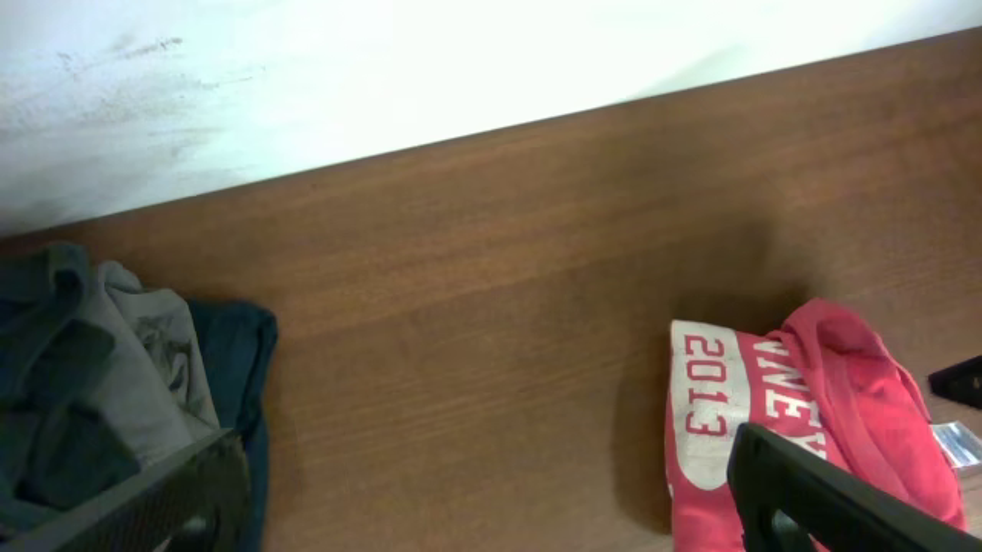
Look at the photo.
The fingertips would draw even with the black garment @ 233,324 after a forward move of 250 mm.
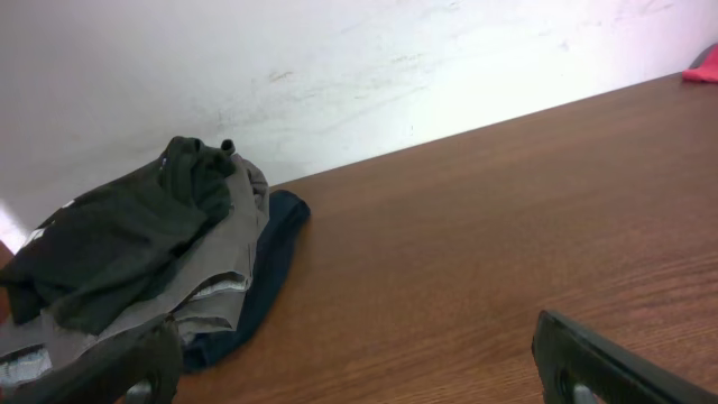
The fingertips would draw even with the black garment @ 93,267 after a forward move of 176 mm.
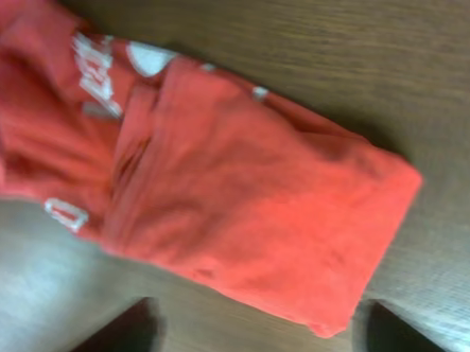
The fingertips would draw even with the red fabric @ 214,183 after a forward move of 152 mm.
